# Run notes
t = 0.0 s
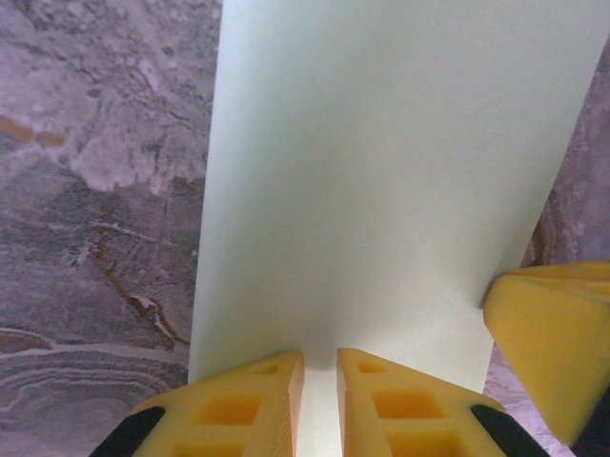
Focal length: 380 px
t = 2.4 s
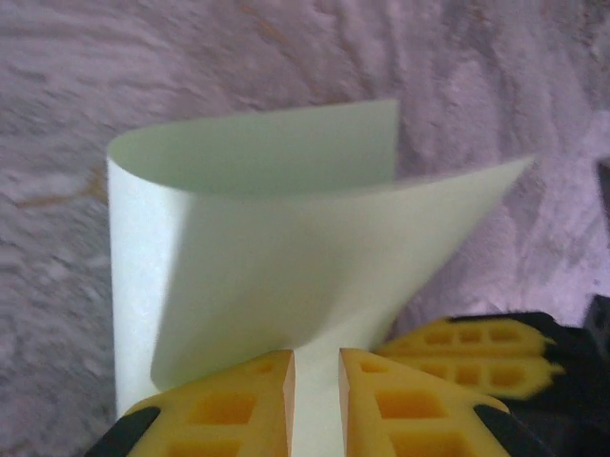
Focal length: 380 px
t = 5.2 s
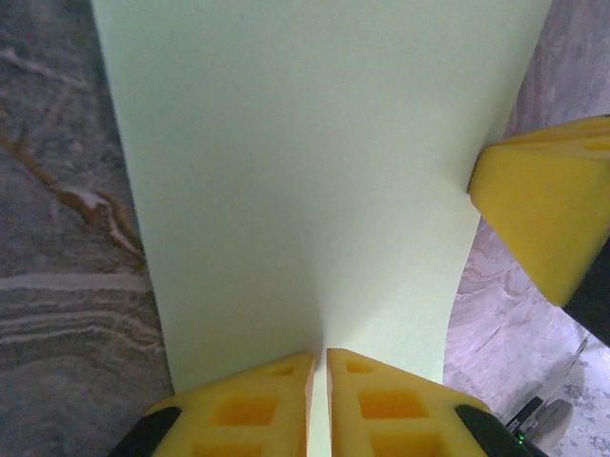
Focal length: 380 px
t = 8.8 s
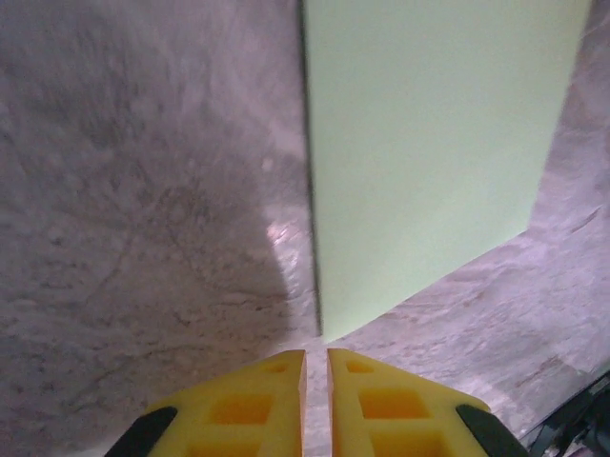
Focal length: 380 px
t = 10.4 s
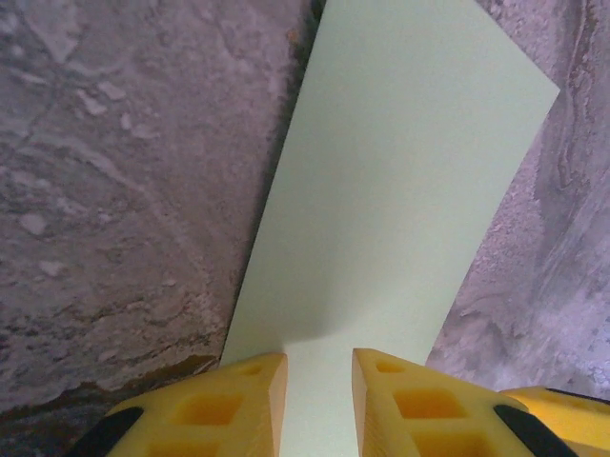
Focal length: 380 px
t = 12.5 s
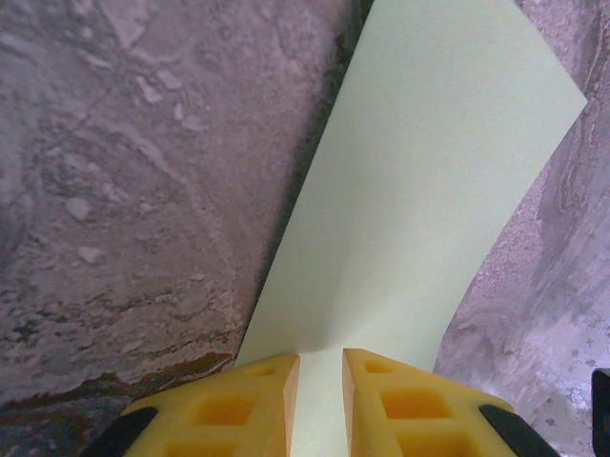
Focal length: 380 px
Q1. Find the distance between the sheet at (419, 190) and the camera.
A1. approximately 92 mm

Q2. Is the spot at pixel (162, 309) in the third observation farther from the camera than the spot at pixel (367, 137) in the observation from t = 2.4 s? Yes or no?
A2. no

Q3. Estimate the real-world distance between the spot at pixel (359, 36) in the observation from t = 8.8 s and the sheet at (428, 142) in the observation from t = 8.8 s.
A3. approximately 35 mm

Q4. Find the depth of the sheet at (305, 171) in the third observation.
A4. approximately 64 mm

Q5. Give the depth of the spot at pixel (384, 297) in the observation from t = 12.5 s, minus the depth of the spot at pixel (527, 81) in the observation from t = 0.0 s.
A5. 21 mm

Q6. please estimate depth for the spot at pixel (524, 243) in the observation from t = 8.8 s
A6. approximately 152 mm

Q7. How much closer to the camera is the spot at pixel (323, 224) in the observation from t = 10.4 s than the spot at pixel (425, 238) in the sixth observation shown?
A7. 24 mm

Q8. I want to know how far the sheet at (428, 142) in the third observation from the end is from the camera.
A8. approximately 96 mm

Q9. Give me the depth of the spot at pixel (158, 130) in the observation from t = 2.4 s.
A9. approximately 70 mm

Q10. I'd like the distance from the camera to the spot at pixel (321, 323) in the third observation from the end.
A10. approximately 103 mm

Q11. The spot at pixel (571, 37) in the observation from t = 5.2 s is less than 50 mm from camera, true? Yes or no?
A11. no

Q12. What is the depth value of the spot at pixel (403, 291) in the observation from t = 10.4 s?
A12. approximately 115 mm

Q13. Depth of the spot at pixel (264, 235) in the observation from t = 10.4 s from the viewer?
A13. approximately 72 mm

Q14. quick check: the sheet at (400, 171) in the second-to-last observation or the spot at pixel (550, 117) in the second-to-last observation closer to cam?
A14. the sheet at (400, 171) in the second-to-last observation

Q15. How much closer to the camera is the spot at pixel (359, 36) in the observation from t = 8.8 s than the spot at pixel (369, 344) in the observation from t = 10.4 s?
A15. 43 mm

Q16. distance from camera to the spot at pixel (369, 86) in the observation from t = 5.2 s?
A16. approximately 65 mm

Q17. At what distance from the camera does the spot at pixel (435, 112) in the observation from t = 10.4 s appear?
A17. approximately 89 mm

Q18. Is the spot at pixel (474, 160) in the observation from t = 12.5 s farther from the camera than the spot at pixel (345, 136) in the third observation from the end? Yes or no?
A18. yes

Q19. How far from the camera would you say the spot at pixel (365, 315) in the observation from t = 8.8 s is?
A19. approximately 112 mm

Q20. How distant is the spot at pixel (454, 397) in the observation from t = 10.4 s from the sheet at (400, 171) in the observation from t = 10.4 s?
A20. approximately 50 mm

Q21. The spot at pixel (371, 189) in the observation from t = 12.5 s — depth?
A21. approximately 81 mm

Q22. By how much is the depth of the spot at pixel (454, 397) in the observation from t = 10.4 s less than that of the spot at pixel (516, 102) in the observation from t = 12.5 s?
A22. 37 mm

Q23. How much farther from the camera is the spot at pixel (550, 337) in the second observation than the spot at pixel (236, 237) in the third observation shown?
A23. 66 mm

